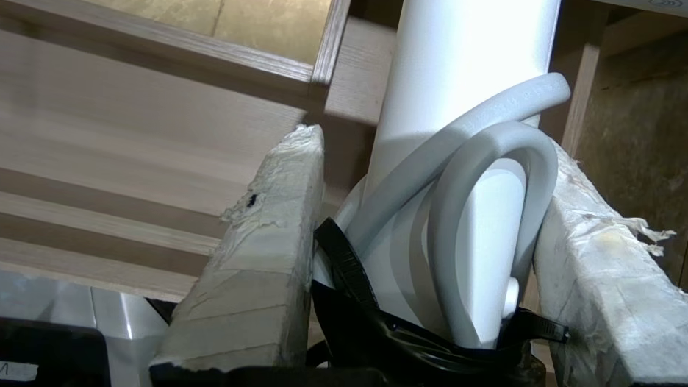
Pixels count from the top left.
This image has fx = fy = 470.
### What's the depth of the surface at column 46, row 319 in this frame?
Roughly 0.525 m

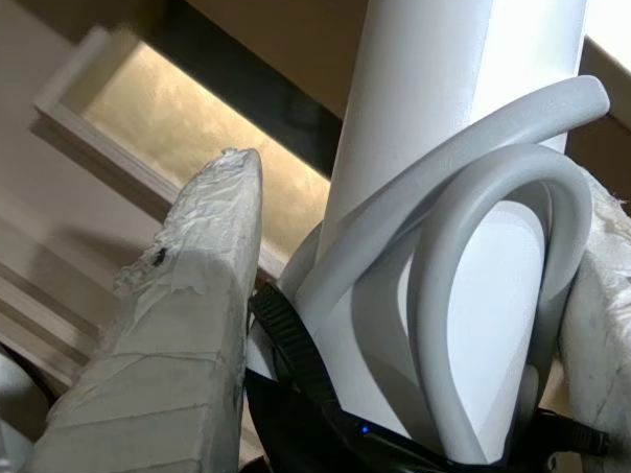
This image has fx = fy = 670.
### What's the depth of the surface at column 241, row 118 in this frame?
Roughly 0.841 m

